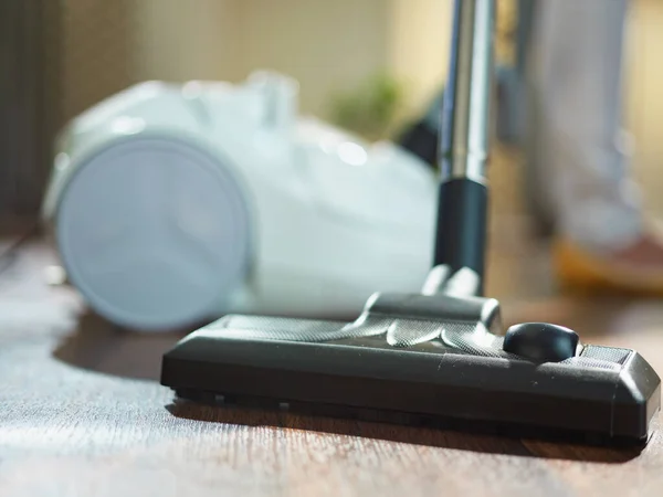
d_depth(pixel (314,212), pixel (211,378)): 0.292 m.
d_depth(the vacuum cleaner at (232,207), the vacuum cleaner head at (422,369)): 0.289 m.
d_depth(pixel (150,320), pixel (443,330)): 0.255 m.
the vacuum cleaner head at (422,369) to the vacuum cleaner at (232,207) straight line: 0.331 m.
